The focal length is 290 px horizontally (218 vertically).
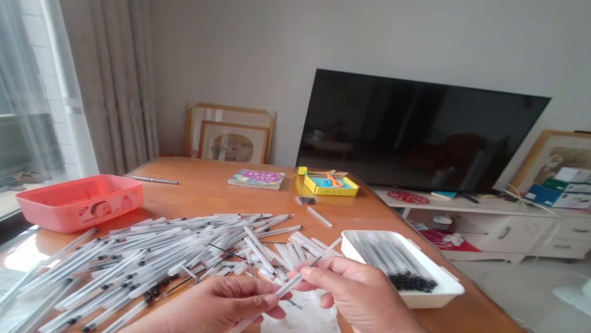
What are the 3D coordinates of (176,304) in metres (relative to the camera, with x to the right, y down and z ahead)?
(-0.108, 0.166, 0.234)

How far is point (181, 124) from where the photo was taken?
5.998 feet

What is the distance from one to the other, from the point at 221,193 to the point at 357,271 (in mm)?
618

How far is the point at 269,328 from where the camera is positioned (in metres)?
0.321

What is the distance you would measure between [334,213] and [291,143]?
1.031 m

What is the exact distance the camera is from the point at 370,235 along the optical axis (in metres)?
0.554

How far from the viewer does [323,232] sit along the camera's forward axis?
24.70 inches

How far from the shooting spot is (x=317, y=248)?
1.768ft

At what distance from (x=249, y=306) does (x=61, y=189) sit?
58.6cm

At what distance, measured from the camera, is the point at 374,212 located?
0.818 metres

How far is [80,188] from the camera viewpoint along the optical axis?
2.071 ft

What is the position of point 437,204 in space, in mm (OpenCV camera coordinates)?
(905, 331, 1909)

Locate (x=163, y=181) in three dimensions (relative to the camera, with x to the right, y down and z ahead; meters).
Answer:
(-0.408, 0.062, 0.880)

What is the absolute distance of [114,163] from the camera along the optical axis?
1171mm

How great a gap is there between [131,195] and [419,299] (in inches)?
23.60

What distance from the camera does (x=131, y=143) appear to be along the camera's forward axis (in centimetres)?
122.7
